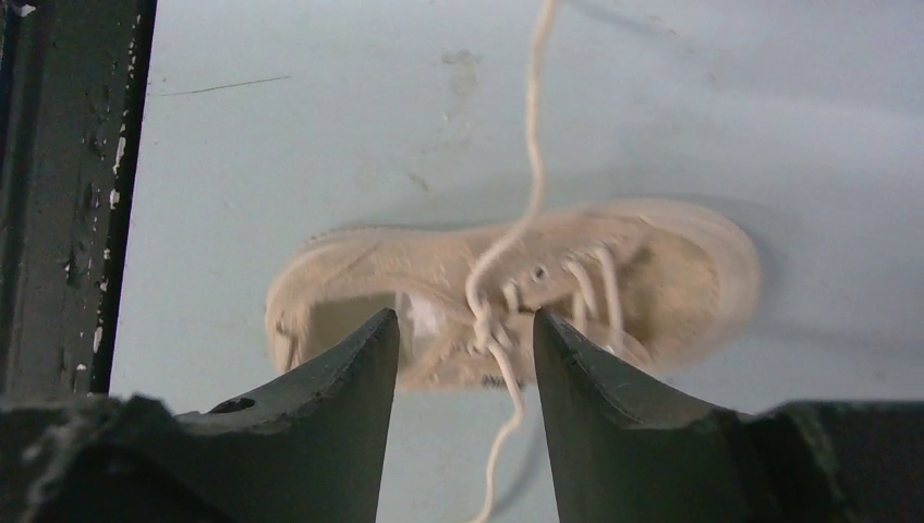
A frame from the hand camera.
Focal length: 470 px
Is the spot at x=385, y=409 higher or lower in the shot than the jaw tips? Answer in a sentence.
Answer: The spot at x=385, y=409 is lower in the shot.
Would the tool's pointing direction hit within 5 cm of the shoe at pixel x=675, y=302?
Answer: No
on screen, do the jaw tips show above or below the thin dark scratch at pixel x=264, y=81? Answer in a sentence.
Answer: In the camera image, the jaw tips are below the thin dark scratch at pixel x=264, y=81.
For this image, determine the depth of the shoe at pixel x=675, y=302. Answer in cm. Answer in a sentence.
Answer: It's about 23.4 cm away.
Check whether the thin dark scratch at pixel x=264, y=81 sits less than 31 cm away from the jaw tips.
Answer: Yes
